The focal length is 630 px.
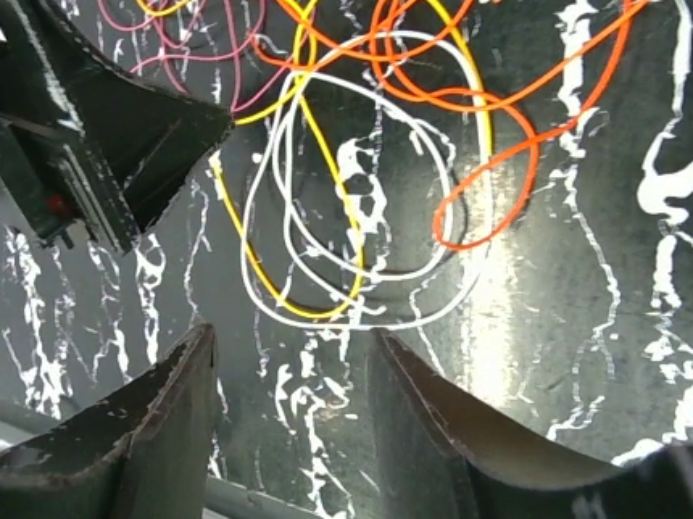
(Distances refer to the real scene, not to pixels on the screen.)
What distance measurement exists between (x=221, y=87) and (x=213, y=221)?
7.3cm

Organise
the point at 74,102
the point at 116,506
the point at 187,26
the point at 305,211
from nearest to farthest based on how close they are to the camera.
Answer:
1. the point at 116,506
2. the point at 74,102
3. the point at 305,211
4. the point at 187,26

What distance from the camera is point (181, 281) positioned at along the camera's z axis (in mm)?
375

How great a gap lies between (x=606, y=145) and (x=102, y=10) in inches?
11.69

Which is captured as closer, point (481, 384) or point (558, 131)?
point (558, 131)

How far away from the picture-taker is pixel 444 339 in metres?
0.29

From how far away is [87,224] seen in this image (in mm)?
225

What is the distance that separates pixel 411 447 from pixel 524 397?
0.627ft

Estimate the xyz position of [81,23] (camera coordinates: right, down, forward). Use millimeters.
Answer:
(-167, -149, 385)

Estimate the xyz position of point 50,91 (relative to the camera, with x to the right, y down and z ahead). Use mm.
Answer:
(-90, -51, 185)

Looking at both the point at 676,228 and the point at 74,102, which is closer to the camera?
the point at 74,102

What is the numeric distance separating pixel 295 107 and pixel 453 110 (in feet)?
0.26

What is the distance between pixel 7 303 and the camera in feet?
1.62

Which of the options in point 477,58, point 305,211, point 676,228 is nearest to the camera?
point 676,228

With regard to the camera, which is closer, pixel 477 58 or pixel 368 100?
pixel 477 58

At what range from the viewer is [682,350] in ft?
0.78

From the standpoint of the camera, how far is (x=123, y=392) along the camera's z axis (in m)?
0.10

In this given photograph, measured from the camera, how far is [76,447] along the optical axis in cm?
7.7

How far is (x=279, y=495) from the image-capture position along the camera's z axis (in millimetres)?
361

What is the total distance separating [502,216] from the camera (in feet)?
0.87

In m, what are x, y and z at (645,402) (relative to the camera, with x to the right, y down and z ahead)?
(0.113, 0.054, 0.247)

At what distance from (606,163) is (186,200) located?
0.23 metres
